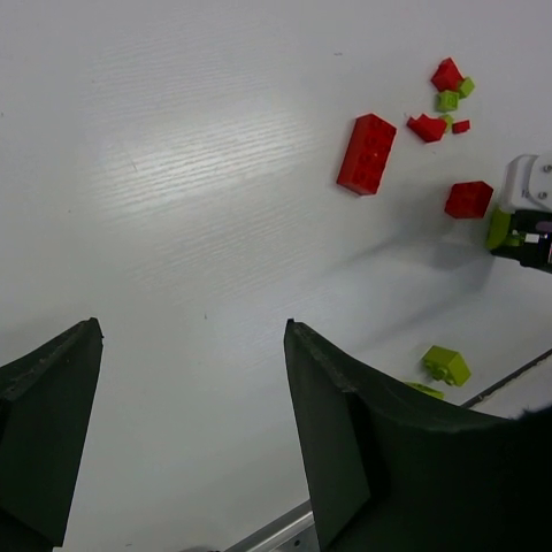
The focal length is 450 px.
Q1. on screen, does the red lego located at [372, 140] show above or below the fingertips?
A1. above

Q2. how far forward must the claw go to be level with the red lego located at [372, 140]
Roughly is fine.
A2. ~26 cm

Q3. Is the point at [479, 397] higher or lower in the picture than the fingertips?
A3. lower

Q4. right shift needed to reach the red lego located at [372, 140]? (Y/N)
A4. Y

